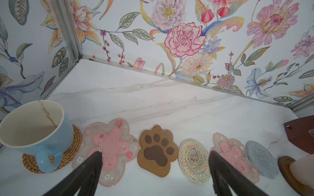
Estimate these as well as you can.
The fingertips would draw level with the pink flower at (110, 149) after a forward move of 13.7 centimeters.
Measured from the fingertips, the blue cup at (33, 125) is 28.1 centimeters away.
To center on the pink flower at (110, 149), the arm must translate left.
